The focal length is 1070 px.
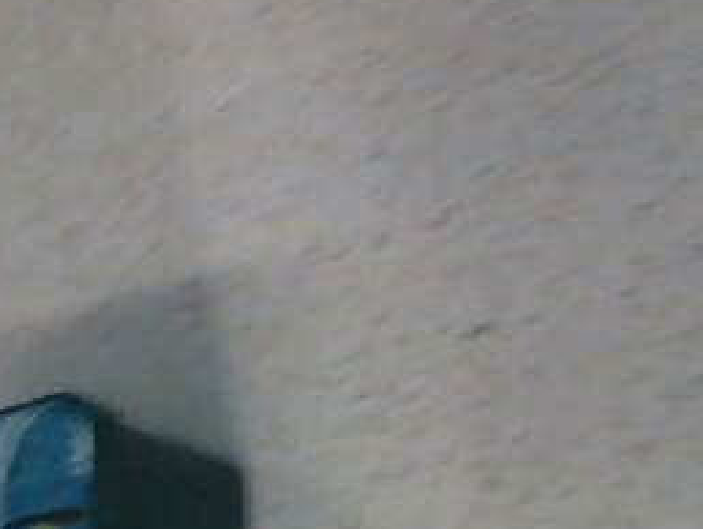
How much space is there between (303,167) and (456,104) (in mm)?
59

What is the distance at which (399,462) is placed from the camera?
31.9 centimetres

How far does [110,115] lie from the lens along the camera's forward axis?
0.427 m

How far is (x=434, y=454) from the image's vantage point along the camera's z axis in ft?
1.032

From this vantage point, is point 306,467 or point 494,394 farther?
point 306,467

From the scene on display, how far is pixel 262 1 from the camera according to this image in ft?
1.342

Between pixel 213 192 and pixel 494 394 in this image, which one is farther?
pixel 213 192

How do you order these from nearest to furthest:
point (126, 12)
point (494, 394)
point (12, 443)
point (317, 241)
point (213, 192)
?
point (12, 443), point (494, 394), point (317, 241), point (213, 192), point (126, 12)

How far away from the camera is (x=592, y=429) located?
29.5 centimetres

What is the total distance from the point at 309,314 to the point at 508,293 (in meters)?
0.068

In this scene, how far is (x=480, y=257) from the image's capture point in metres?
0.328

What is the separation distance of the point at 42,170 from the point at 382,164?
0.157 m

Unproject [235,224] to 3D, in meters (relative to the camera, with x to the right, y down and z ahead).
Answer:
(-0.041, -0.015, 0.377)

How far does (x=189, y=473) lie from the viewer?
35.2 cm

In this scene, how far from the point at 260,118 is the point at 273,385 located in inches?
3.96

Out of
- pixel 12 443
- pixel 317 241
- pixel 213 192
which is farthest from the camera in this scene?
pixel 213 192

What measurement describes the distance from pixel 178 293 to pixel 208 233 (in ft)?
0.077

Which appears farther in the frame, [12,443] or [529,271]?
[529,271]

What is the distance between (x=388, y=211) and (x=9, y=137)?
191mm

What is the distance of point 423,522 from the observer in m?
0.309

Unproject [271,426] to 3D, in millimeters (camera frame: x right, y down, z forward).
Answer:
(-25, 50, 343)

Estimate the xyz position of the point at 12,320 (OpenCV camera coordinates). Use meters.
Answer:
(-0.129, 0.020, 0.413)

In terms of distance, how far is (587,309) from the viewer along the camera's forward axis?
1.005ft
